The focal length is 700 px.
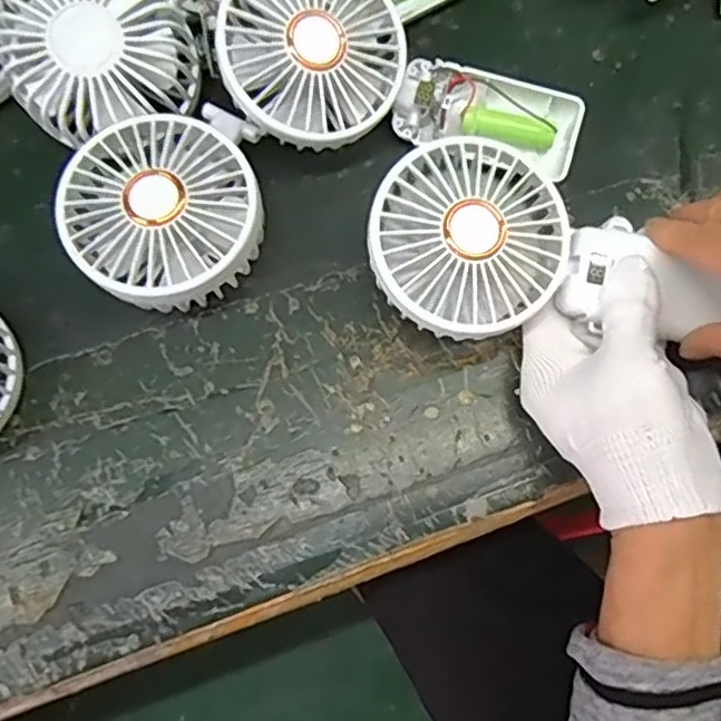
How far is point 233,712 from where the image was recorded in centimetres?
100.1

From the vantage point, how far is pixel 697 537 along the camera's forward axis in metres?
0.260

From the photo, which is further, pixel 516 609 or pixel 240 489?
pixel 516 609

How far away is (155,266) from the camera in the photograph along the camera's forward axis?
1.042 feet

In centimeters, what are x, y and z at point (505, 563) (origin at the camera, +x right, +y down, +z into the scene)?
(9.3, 12.8, 43.2)

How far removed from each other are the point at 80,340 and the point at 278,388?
0.103 meters

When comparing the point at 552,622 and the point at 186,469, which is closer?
the point at 186,469

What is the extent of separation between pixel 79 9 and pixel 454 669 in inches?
16.61

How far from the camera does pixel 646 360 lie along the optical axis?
270mm

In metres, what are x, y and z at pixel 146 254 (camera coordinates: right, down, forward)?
(-0.093, -0.047, 0.319)

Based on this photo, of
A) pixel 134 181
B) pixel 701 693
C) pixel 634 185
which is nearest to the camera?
pixel 701 693

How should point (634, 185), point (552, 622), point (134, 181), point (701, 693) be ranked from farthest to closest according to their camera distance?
point (552, 622) → point (634, 185) → point (134, 181) → point (701, 693)

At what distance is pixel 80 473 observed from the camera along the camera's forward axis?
33.8 centimetres

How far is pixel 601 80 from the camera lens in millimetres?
381

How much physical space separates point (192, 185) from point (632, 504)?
9.24 inches

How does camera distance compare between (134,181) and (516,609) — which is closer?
(134,181)

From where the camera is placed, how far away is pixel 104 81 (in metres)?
0.337

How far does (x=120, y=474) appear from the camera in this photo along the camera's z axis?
337 mm

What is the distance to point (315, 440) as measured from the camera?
0.337 m

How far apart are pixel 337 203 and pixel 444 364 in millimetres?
102

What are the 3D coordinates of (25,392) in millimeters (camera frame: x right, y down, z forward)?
(-158, 16, 349)

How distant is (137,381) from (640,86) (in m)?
0.312

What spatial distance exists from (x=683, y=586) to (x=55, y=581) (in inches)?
10.66
